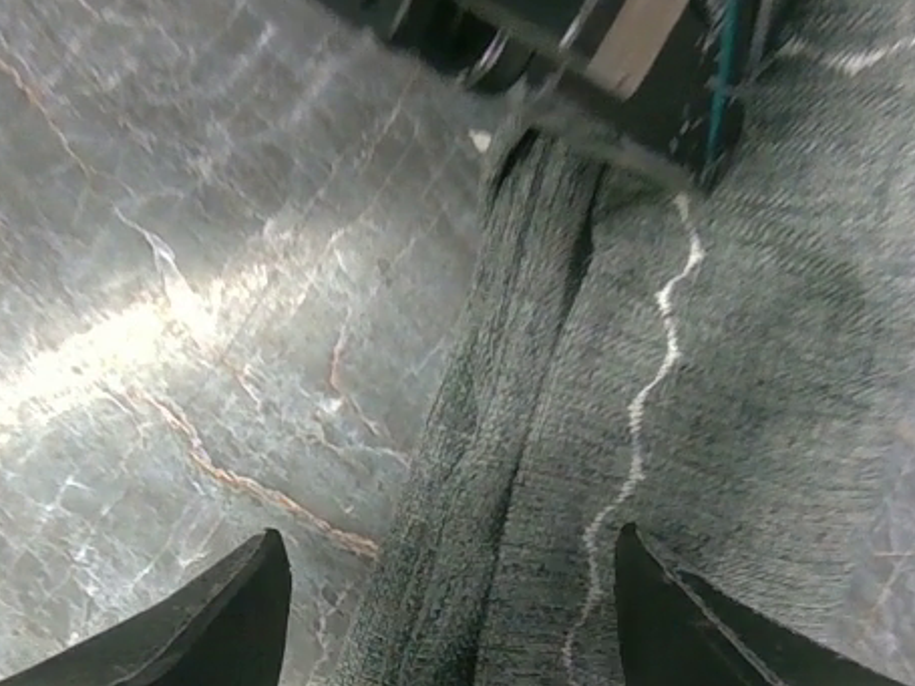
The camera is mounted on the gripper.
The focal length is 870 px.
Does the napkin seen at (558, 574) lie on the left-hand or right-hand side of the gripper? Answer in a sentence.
With respect to the fingers, the napkin seen at (558, 574) is located on the right.

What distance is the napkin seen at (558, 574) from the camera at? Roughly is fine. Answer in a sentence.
The depth of the napkin seen at (558, 574) is 7 in.

